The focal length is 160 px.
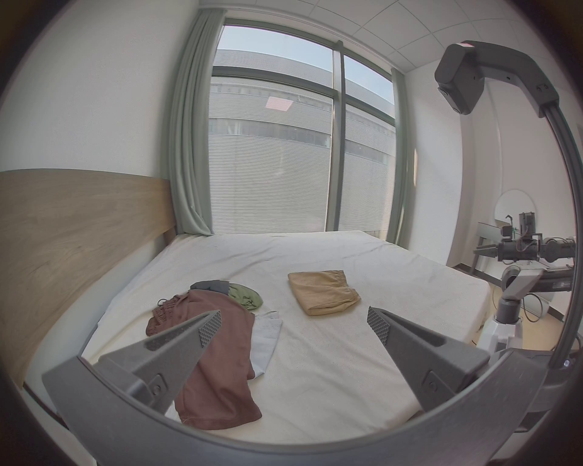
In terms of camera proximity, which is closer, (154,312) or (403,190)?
(154,312)

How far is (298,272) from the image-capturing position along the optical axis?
2.338 ft

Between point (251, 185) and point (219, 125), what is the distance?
666 mm

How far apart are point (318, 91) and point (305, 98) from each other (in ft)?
0.646

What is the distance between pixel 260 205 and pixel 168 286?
1150 millimetres

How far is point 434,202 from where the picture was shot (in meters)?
1.537

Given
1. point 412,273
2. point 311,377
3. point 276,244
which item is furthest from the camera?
point 276,244

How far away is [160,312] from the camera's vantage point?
355 millimetres

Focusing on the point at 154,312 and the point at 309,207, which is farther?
the point at 309,207

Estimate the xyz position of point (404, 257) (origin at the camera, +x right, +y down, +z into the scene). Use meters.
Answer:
(0.852, 0.184, 1.026)

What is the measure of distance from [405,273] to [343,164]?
4.238 ft

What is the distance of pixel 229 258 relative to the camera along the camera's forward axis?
856 mm

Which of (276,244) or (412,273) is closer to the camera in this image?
(412,273)

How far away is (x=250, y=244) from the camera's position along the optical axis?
1.133 m

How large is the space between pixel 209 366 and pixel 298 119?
6.362 feet

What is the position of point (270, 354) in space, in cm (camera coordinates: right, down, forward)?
(-5.3, 31.0, 33.6)

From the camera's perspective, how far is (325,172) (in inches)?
67.29

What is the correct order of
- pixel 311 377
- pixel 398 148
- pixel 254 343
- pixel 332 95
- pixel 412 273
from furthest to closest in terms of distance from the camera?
pixel 398 148 → pixel 332 95 → pixel 412 273 → pixel 254 343 → pixel 311 377

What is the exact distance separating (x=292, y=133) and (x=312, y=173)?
475 millimetres

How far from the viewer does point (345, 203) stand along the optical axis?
178.9 cm

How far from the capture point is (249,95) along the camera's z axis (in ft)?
4.029

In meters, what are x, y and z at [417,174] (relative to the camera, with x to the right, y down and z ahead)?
(1.732, -0.804, 1.717)

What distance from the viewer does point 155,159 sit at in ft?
2.810
